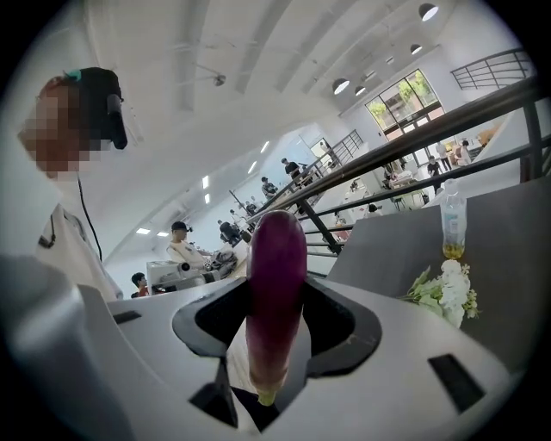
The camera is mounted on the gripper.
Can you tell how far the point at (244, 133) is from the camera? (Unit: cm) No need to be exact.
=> Maybe 258 centimeters.
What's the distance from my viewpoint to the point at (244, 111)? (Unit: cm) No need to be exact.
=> I'd say 259 centimeters.
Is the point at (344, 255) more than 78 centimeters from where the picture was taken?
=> no
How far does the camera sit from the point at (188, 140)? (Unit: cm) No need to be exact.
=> 196 centimeters.
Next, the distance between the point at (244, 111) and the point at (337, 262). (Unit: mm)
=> About 3588 millimeters.
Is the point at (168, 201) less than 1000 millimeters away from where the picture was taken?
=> no
